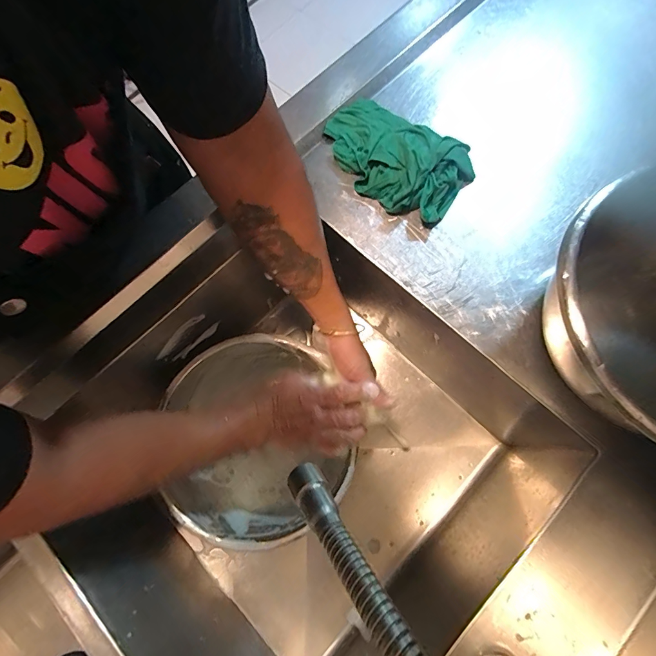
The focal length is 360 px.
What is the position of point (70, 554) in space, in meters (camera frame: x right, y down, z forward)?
(-0.263, 0.231, 0.369)

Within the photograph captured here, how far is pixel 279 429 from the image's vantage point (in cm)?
46.5

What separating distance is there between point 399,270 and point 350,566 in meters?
0.326

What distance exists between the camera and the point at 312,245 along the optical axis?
400mm

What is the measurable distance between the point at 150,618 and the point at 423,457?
407mm

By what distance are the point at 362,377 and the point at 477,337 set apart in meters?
0.141

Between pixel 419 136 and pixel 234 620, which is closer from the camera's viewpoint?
pixel 419 136

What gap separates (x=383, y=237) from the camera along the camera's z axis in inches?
17.41

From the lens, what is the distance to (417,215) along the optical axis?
0.444 m

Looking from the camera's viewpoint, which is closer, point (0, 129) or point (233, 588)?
point (0, 129)

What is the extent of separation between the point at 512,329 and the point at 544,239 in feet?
0.421

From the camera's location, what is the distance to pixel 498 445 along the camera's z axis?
0.566 meters

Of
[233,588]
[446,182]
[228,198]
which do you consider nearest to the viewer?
[228,198]

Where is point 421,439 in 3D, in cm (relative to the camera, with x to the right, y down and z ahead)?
(15.2, 18.1, 58.5)

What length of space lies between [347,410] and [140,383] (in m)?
0.328

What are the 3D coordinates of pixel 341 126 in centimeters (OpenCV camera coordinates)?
(1.7, -26.3, 47.2)

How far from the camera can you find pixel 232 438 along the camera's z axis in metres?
0.427

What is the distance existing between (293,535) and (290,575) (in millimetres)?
156

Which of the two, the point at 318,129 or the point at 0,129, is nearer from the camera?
the point at 0,129

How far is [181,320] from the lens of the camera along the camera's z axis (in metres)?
0.593

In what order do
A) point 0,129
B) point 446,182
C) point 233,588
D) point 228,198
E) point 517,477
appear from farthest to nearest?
1. point 233,588
2. point 517,477
3. point 446,182
4. point 228,198
5. point 0,129

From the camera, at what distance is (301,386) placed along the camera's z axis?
0.474 m

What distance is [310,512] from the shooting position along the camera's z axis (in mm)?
200
